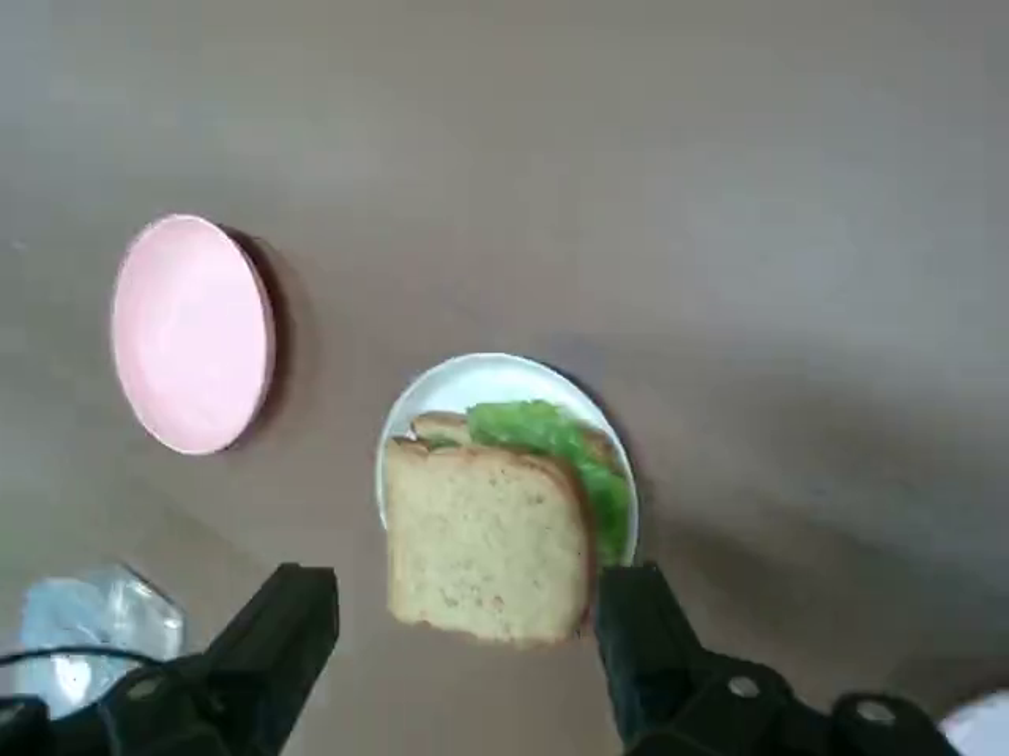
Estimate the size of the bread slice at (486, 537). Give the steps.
Real size ≈ 10.8 cm
Endpoints: (476, 637), (495, 449)
Size in pixels = √((495 - 476)² + (637 - 449)²) = 189 px
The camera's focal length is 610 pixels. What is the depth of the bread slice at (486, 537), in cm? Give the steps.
Depth = focal length × real size / size in pixels = 610 × 10.8 / 189 = 34.9 cm
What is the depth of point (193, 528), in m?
0.56
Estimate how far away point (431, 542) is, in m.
0.36
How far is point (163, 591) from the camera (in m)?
0.60
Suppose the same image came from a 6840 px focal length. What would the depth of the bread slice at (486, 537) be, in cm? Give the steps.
Depth = focal length × real size / size in pixels = 6840 × 10.8 / 189 = 390.9 cm
